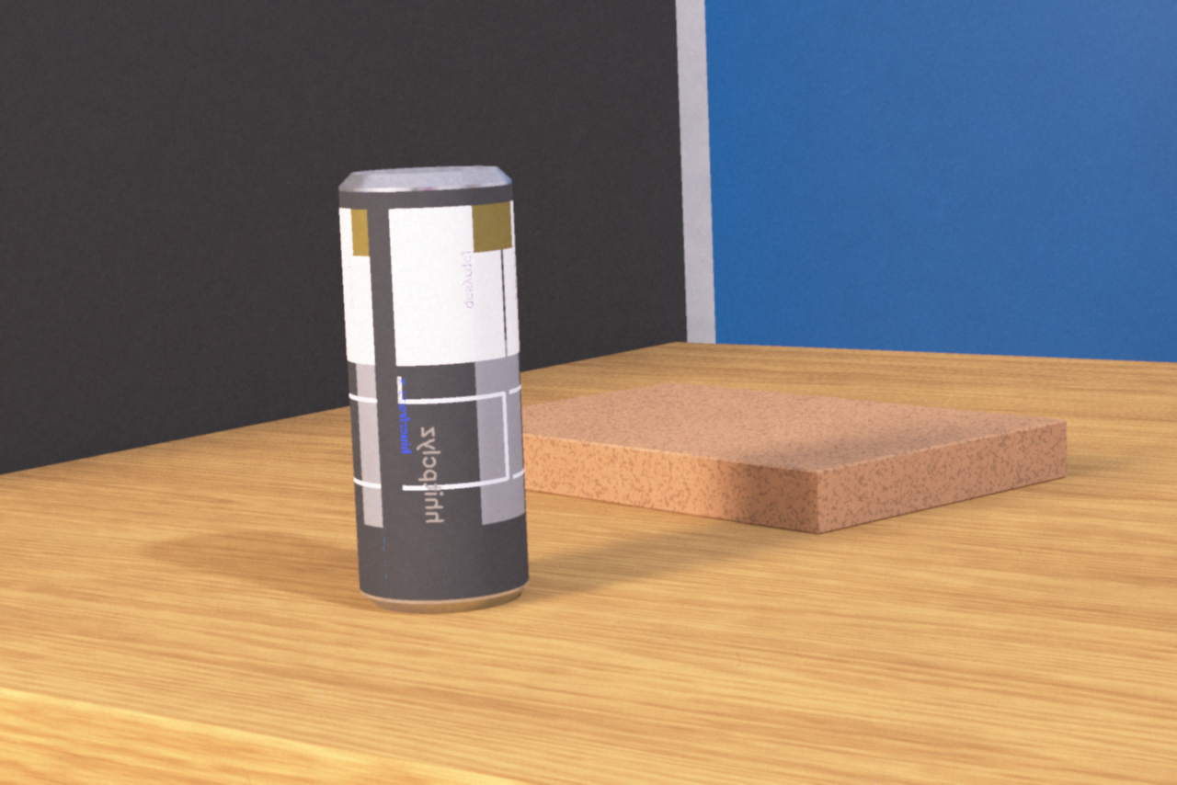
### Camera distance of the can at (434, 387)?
73.0 centimetres

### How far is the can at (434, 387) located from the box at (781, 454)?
18.9 centimetres

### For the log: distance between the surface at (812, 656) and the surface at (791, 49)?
173.0 centimetres

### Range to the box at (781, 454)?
87.7 centimetres

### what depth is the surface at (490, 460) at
73.9 centimetres

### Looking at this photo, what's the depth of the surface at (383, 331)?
73.1 centimetres

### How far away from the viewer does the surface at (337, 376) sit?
121.7 centimetres

